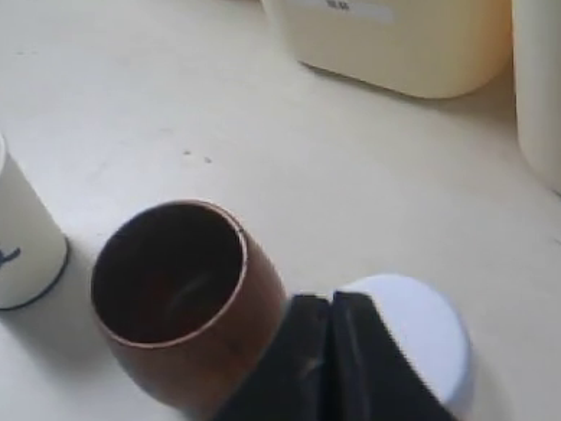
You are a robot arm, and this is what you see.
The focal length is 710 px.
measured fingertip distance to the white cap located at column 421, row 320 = 6 centimeters
